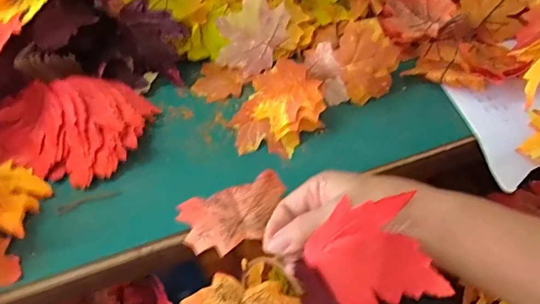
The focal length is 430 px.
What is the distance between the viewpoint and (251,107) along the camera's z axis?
45.4 centimetres

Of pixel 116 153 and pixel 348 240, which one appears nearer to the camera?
pixel 348 240

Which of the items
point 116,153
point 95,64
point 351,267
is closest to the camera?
point 351,267

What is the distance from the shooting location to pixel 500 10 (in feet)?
1.646

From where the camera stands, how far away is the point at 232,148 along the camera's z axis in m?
0.443

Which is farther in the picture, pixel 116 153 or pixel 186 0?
pixel 186 0

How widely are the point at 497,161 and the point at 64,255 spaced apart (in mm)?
422

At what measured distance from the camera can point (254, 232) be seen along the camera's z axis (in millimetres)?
334

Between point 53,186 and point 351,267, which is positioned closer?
point 351,267

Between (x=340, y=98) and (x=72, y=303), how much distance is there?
2.051 feet

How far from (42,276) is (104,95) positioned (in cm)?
17.9

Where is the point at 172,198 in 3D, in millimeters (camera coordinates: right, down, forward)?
(-96, 46, 426)

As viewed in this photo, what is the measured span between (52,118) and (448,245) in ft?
1.249

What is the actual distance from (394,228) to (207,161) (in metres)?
0.209

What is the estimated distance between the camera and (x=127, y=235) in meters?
0.408

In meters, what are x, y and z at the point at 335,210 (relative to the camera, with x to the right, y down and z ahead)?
(0.045, 0.041, 0.297)

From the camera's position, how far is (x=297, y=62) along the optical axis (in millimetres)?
481

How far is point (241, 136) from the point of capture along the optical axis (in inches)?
17.58

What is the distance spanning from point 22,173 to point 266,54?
284 mm

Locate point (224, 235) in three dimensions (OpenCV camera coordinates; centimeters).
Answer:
(-3.4, 6.4, 32.8)

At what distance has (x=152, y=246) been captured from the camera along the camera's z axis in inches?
15.25

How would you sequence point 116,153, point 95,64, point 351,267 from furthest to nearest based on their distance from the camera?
1. point 95,64
2. point 116,153
3. point 351,267

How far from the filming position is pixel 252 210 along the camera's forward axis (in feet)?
1.124
